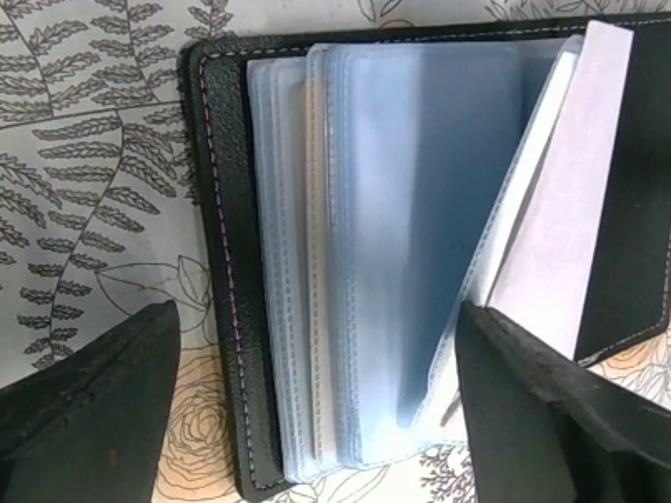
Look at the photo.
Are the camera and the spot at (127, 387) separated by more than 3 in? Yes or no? yes
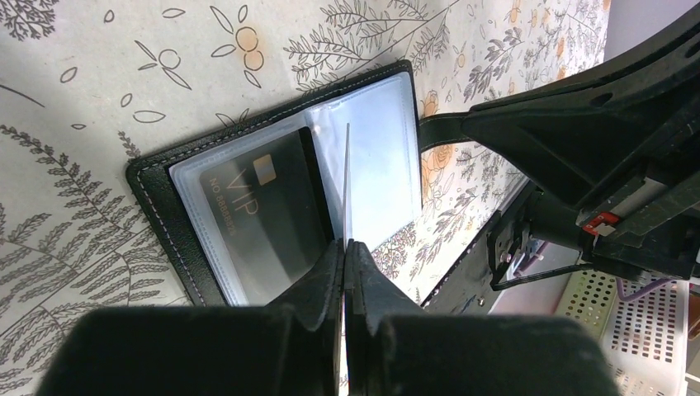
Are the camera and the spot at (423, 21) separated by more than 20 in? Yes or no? no
